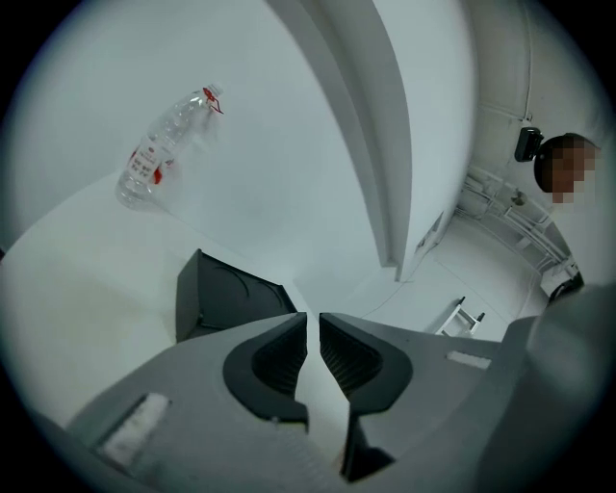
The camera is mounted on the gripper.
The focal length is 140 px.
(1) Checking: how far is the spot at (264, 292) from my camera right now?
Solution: Roughly 311 mm.
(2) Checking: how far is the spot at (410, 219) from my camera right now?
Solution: Roughly 678 mm.
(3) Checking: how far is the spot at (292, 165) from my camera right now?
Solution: Roughly 403 mm.
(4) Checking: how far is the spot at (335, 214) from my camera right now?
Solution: Roughly 618 mm.
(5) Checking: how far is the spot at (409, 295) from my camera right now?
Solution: Roughly 1568 mm.
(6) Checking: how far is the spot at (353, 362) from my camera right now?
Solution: Roughly 75 mm.
